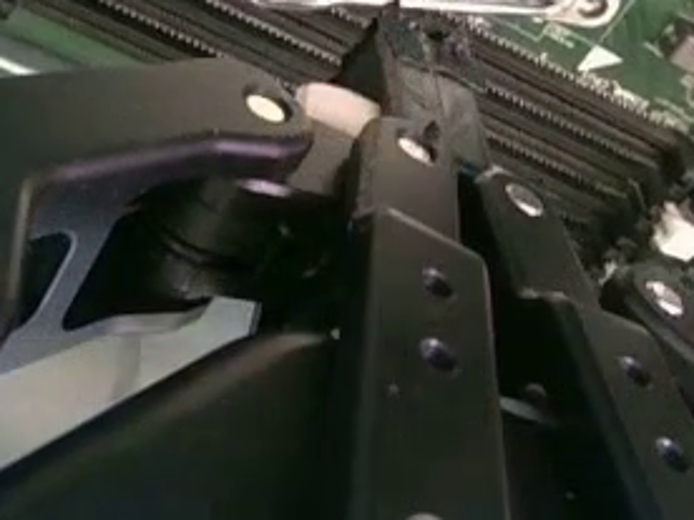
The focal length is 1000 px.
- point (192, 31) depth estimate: 19.2 cm
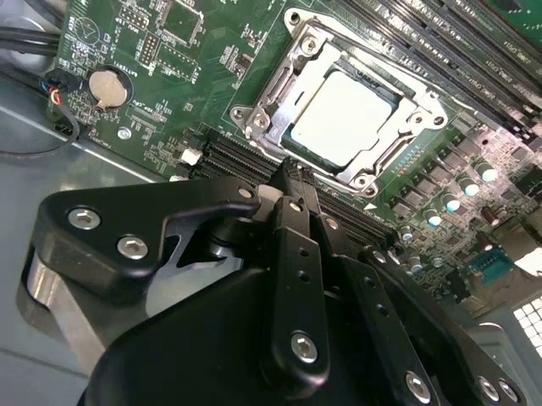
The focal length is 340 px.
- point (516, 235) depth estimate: 20.9 cm
